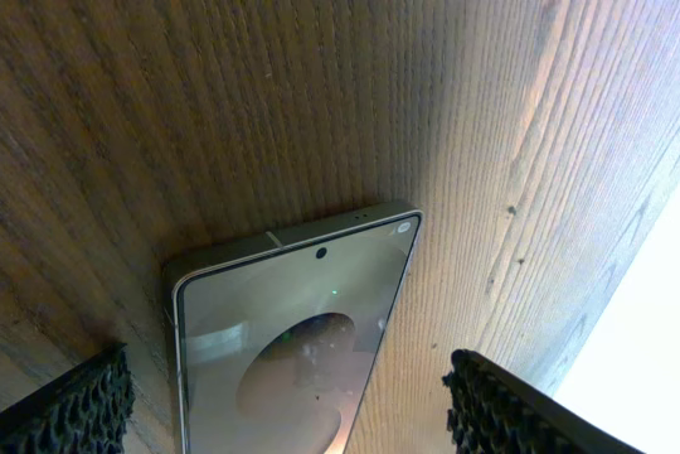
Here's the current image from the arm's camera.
Please find the distance between the phone and the gripper's fingertips. A rough figure will do. 2 cm
